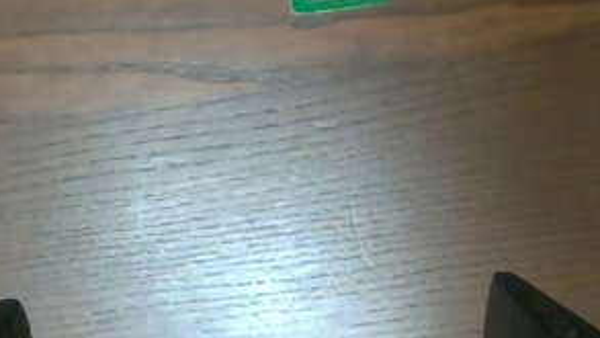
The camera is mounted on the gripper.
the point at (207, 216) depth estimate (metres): 0.266
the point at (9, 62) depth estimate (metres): 0.237
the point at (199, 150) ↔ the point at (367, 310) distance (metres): 0.098
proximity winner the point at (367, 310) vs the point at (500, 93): point at (500, 93)
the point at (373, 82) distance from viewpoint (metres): 0.245
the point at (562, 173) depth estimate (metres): 0.263
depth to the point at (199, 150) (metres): 0.254
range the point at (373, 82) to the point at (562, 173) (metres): 0.081
